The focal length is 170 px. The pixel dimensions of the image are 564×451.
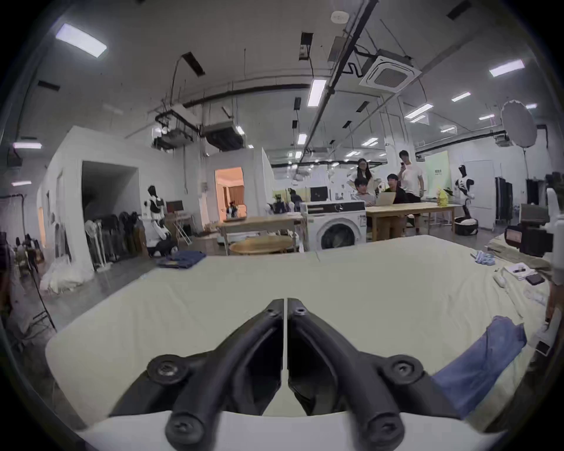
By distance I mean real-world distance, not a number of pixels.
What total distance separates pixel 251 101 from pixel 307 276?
7374 millimetres

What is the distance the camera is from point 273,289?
0.604 metres

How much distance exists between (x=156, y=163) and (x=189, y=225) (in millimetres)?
2422

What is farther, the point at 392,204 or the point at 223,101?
the point at 223,101

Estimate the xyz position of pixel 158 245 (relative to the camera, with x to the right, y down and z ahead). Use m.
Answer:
(-2.552, 0.411, 2.846)

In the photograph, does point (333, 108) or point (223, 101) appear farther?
point (333, 108)

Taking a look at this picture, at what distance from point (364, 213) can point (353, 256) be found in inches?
31.02

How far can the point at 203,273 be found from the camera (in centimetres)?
77.5

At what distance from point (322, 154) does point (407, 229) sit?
6.381m

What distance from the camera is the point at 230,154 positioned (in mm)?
6028

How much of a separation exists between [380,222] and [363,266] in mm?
1479

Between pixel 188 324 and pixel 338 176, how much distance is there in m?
8.332

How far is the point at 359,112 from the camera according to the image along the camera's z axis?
261.58 inches

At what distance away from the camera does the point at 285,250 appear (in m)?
1.752

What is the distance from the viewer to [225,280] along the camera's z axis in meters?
0.695

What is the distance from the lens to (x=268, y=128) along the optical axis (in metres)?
7.917

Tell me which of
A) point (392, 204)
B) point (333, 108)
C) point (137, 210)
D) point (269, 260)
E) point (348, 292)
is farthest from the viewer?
point (333, 108)

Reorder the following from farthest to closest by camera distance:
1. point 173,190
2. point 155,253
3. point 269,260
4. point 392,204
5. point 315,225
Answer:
point 173,190 → point 155,253 → point 392,204 → point 315,225 → point 269,260

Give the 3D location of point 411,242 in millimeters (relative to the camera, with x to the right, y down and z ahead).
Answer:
(893, 112, 926)

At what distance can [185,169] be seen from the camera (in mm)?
5372

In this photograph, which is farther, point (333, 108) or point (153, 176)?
point (333, 108)

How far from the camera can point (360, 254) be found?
886mm

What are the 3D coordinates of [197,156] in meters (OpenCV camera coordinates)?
(-3.160, -2.618, 5.400)
